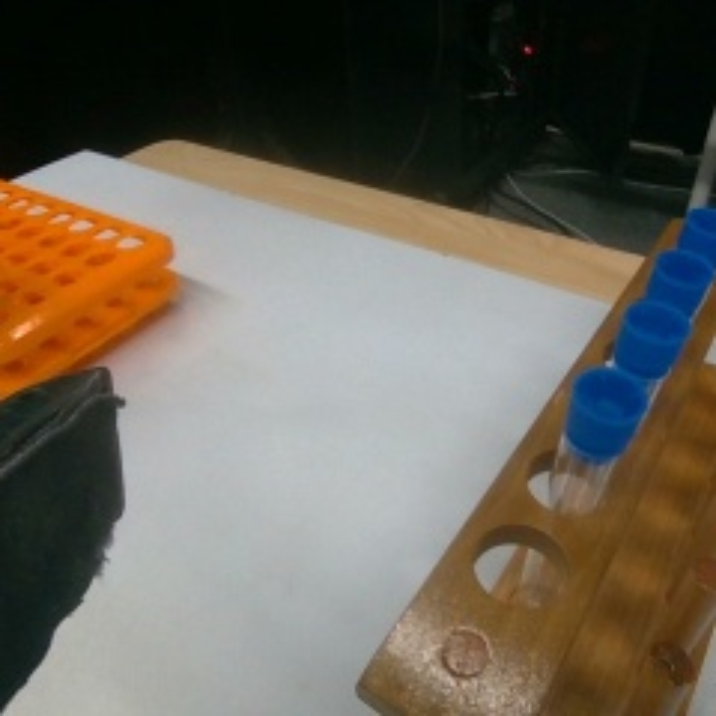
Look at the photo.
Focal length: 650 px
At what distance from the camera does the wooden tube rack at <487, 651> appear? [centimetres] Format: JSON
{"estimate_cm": 13.9}
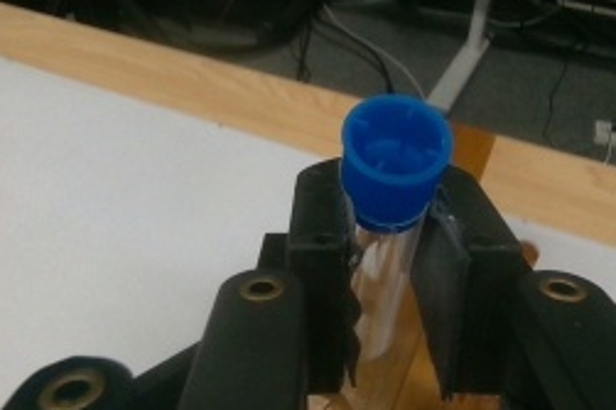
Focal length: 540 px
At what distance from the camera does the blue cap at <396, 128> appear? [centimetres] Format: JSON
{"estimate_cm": 7.0}
